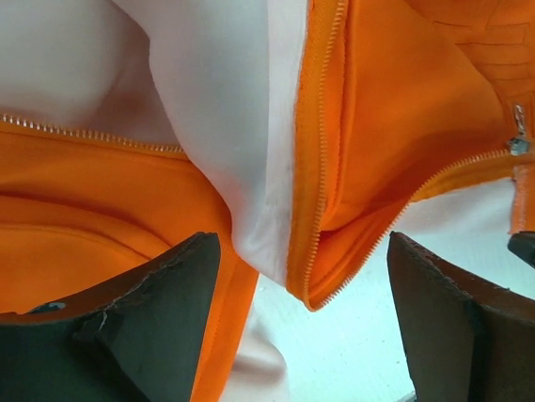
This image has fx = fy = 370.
Question: What's the along-axis gap between the gripper tips and the zipper teeth located at column 9, row 119? No need to be exact. Use a full sentence.
Answer: The remaining forward travel before the fingers are even with the zipper teeth located at column 9, row 119 is 4cm.

Question: Right or left: which way to slide the gripper toward the zipper teeth located at column 9, row 119? Use a full sentence.
Answer: In this image, the zipper teeth located at column 9, row 119 sits on the gripper's left.

